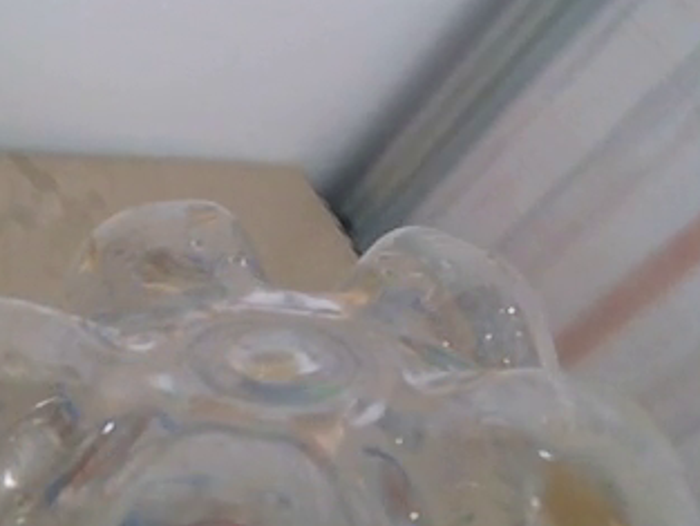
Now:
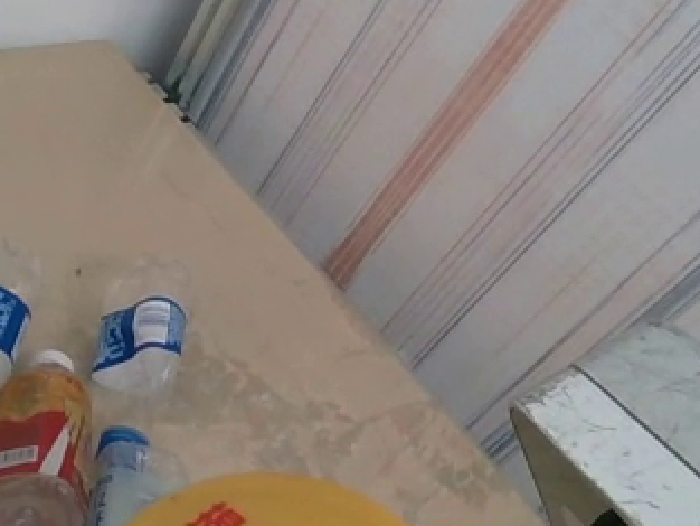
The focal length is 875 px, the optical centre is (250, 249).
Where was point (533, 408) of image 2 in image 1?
moved
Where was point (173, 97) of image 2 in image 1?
[346, 227]
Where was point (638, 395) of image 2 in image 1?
moved
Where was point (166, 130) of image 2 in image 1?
[343, 260]
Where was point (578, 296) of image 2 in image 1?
out of view
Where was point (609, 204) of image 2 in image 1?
out of view
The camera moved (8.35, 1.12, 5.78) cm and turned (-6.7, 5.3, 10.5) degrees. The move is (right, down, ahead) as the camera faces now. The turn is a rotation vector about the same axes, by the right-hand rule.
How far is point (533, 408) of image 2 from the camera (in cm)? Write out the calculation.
Same point in image 1: it moved, so can't triangulate
Depth ≈ 10.6 cm
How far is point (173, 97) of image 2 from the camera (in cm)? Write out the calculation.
Same point in image 1: (346, 227)
Lens distortion: small
With the camera's turn undone = (346, 227) rotated by (6.7, -5.3, -10.5) degrees = (251, 115)
Disparity in x = 251 - 173 = 78 px
Pixels from centre = 251 - 250 = 1 px
Depth = (focal length · move right - pixels from centre · move ahead) / disparity = (875 · 8.35 - 1 · 5.78) / 78 = (7306.25 - 5.78) / 78 = 7300.47 / 78 = 93.6 cm
